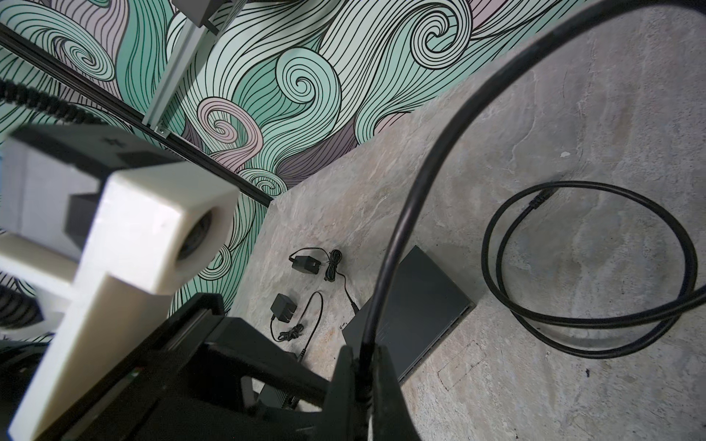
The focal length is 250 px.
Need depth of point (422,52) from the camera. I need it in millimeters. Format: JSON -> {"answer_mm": 488}
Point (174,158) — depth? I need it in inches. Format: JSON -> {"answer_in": 3.3}
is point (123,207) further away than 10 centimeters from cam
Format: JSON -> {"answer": false}
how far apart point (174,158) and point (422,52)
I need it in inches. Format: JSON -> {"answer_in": 20.7}
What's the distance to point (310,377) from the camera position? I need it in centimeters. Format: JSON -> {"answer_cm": 11.2}
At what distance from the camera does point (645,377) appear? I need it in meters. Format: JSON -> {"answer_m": 0.179}
